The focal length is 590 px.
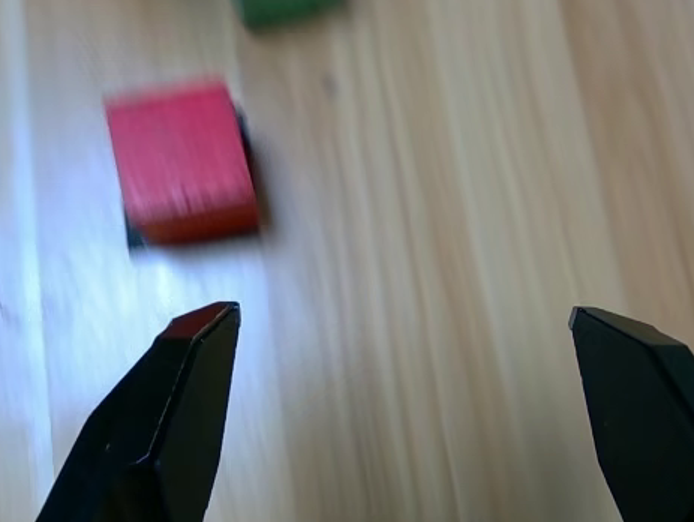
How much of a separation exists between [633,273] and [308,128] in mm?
141

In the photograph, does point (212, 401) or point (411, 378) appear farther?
point (411, 378)

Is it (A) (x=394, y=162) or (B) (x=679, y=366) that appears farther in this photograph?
(A) (x=394, y=162)

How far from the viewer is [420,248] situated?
228 mm

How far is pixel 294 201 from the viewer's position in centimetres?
22.9

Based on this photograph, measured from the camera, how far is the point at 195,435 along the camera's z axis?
9.6 cm

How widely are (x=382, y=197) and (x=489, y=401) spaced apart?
3.44 inches

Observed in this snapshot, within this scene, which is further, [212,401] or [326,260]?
[326,260]

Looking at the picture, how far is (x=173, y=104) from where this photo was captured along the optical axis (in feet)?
0.631

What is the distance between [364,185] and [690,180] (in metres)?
0.136

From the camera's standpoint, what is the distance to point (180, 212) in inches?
7.31

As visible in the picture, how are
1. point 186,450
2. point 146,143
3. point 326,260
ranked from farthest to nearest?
point 326,260
point 146,143
point 186,450

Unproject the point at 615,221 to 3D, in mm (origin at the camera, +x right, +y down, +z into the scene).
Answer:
(108, -16, 237)

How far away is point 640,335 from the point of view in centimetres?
10.4

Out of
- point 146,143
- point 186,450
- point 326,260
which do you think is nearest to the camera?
point 186,450

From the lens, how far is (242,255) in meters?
0.223

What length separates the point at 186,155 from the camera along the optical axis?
0.188 m

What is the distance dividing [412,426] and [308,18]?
16.8 cm

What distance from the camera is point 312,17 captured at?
24.9 centimetres

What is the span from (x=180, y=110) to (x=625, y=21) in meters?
0.195

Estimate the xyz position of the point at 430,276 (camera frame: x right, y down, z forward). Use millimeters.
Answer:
(32, 6, 226)

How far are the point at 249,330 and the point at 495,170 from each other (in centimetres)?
11.5

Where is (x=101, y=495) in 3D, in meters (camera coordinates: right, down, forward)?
(-0.031, 0.029, 0.072)
